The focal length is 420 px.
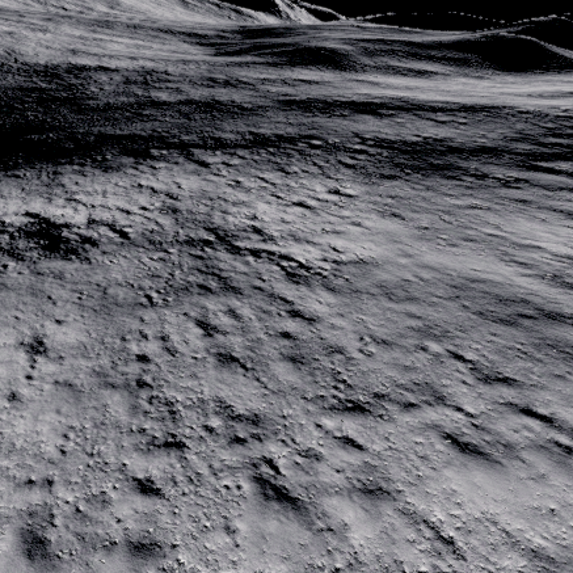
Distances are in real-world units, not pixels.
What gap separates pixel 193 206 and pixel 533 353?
1707 centimetres

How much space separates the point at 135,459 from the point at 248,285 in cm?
783

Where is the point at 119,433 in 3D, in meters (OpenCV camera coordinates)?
(-3.66, 3.21, 8.88)

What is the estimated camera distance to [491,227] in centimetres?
2076

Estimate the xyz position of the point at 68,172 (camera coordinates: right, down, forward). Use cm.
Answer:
(-1619, -847, 2996)

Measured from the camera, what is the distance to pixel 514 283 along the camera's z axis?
15.7m

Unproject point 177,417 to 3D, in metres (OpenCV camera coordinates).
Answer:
(-2.50, 2.98, 9.36)

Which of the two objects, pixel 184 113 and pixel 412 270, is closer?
pixel 412 270

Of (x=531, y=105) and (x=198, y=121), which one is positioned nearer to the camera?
(x=198, y=121)

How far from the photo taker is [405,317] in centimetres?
1342

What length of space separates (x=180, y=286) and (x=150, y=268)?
2.13 m

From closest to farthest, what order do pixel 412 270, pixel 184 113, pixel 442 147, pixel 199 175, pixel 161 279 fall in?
pixel 161 279 → pixel 412 270 → pixel 199 175 → pixel 442 147 → pixel 184 113

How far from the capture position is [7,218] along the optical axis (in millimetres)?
22174

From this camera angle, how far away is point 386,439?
9.08 meters

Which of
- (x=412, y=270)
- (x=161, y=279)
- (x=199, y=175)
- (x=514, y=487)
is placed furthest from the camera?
(x=199, y=175)

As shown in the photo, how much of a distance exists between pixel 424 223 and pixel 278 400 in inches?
555

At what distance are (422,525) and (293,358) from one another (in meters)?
5.04

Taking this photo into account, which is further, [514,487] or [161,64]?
[161,64]

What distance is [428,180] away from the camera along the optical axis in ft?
88.6

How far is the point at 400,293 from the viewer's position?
48.6ft

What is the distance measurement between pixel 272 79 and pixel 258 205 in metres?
50.6

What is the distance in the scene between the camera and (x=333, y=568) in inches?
263

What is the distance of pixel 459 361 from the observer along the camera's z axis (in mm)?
11606
